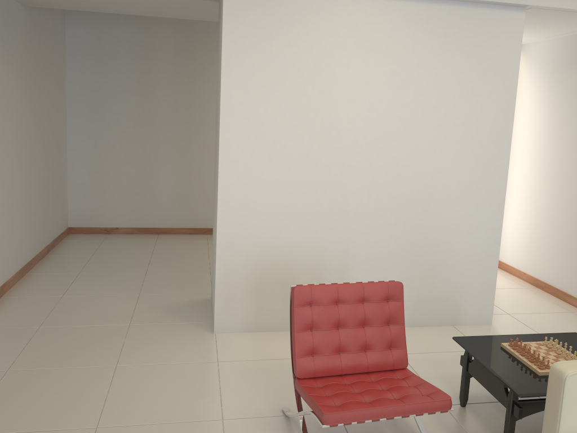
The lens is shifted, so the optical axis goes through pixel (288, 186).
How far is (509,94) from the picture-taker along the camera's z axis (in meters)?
4.23

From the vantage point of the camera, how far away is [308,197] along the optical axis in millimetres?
4035

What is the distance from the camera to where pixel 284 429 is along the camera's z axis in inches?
112

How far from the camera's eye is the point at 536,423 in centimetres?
302

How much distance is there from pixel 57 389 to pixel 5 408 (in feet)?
0.99

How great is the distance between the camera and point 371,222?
4166mm

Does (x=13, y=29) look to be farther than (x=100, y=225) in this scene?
No

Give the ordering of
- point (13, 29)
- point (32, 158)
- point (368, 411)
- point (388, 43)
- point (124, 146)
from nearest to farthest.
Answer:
point (368, 411) → point (388, 43) → point (13, 29) → point (32, 158) → point (124, 146)

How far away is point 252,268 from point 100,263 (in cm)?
256

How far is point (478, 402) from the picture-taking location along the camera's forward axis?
3224 mm

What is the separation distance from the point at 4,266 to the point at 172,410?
2.69 m

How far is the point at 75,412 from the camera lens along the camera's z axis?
292 centimetres

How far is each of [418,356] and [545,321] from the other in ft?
5.33

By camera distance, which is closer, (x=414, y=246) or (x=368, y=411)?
(x=368, y=411)

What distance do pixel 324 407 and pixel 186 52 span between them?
5.69m

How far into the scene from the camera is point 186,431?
2797 millimetres

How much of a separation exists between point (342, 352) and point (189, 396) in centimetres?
104

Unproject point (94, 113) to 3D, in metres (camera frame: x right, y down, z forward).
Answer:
(-2.68, -1.01, 6.89)

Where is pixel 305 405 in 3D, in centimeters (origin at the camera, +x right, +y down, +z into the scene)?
(11, 136, 311)

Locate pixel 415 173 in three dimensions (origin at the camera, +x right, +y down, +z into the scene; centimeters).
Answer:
(106, -11, 418)

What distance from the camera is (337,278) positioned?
4181 mm

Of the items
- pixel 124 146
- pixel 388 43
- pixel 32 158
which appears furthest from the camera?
pixel 124 146

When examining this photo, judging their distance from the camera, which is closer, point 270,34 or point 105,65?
point 270,34
